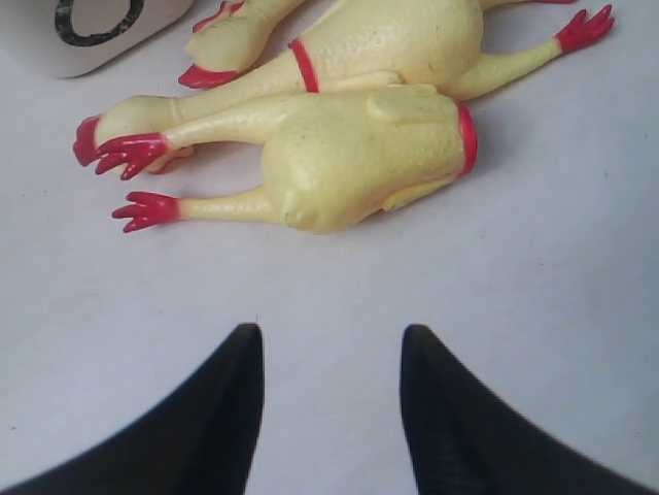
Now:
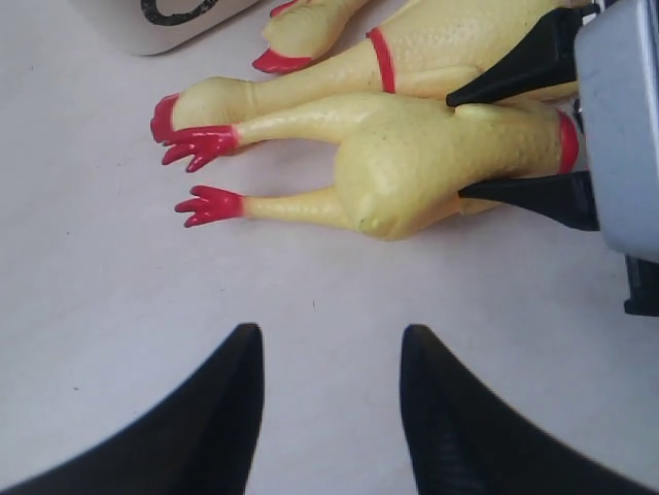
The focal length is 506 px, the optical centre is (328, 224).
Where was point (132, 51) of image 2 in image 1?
[50, 73]
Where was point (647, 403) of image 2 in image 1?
[580, 381]
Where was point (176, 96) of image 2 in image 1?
[98, 117]
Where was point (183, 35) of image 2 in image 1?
[105, 55]
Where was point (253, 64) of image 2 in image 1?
[179, 80]
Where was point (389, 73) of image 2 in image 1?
[312, 82]
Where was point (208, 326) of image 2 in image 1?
[148, 349]
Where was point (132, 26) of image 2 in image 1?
[47, 48]
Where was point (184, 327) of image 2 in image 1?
[123, 353]
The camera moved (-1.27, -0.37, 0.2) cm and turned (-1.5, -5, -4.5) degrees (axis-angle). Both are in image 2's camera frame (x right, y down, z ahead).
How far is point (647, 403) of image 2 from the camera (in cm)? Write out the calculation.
In image 1: (580, 381)
Lens distortion: small
With the camera's turn undone = (580, 381) rotated by (1.5, 5, 4.5) degrees = (622, 395)
Disparity in x = 622 − 647 = -25 px
Pixels from centre = 622 − 328 = 294 px
Depth = (focal length × move right − pixels from centre × move ahead) ÷ disparity = (506 × (-1.27) − 294 × 0.2) ÷ (-25) = (-642.62 − 58.8) ÷ (-25) = -701.42 ÷ (-25) = 28.1 cm
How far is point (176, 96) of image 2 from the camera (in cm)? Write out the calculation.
In image 1: (98, 117)
Lens distortion: small
With the camera's turn undone = (98, 117) rotated by (1.5, 5, 4.5) degrees = (157, 91)
Disparity in x = 157 − 176 = -19 px
Pixels from centre = 157 − 328 = -171 px
Depth = (focal length × move right − pixels from centre × move ahead) ÷ disparity = (506 × (-1.27) − (-171) × 0.2) ÷ (-19) = (-642.62 − (-34.2)) ÷ (-19) = -608.42 ÷ (-19) = 32.0 cm
